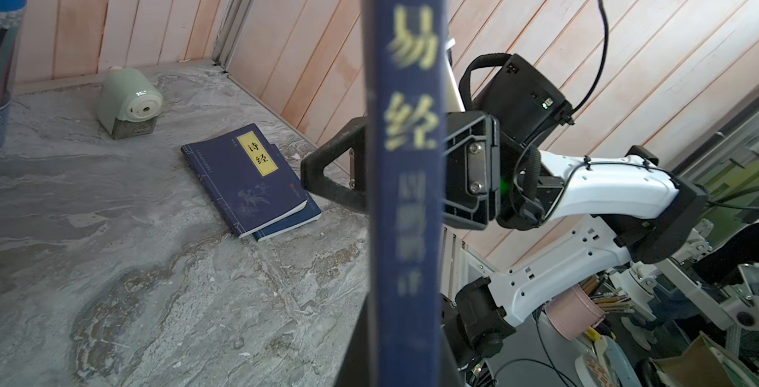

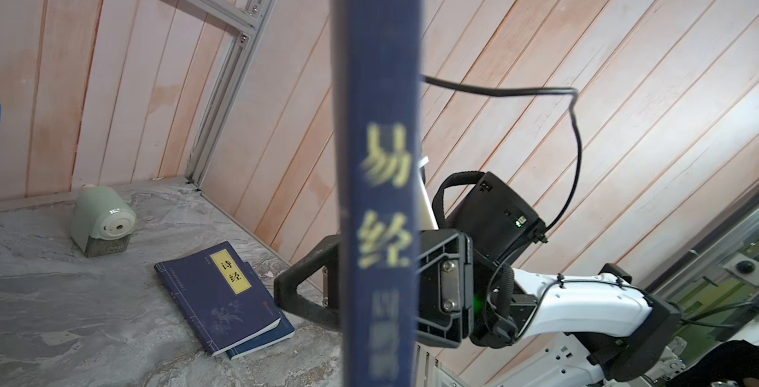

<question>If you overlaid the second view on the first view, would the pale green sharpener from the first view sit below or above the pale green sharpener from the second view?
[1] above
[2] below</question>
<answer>[1]</answer>
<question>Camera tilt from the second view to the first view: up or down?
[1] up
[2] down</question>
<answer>[2]</answer>
